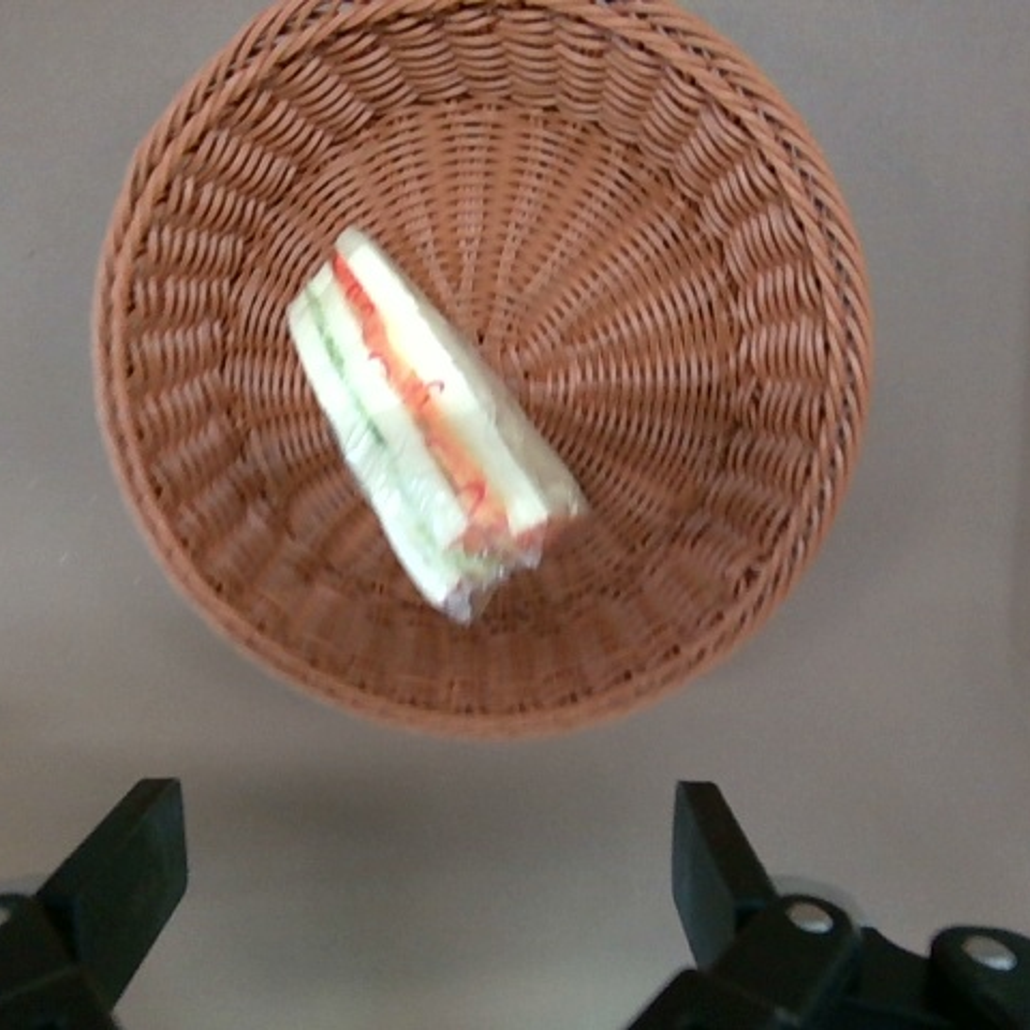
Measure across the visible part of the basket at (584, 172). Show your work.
Actual size ≈ 28.6 cm
Edges: (97, 368), (867, 368)
Size in the image = 867 - 97 = 770 px
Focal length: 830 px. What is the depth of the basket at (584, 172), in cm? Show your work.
Depth = focal length * actual size / size in the image = 830 * 28.6 / 770 = 30.8 cm
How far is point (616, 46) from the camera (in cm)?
27.8
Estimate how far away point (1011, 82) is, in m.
0.321
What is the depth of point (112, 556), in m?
0.397
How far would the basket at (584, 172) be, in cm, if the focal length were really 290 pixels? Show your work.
Depth = focal length * actual size / size in the image = 290 * 28.6 / 770 = 10.8 cm
